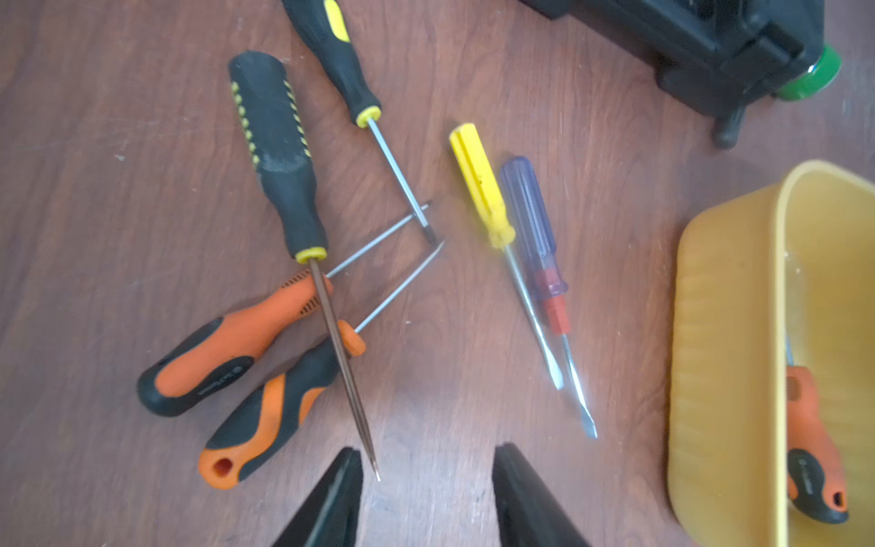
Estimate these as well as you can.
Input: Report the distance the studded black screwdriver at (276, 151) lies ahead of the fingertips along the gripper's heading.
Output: 8.1cm
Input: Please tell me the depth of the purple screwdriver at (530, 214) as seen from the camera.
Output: 18.1cm
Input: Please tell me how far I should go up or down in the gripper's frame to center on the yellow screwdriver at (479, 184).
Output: 5.5cm up
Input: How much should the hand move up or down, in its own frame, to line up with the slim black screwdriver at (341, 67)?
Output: 10.8cm up
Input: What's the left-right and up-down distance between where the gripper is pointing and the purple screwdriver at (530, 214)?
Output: 5.9cm right, 3.9cm up
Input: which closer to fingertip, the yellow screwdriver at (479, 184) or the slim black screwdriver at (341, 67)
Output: the yellow screwdriver
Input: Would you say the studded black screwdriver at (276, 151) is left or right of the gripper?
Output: left
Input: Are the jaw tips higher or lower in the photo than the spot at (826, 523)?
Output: higher
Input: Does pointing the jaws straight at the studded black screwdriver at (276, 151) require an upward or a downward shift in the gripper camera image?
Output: up
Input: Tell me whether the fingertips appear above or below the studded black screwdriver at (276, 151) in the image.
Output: below
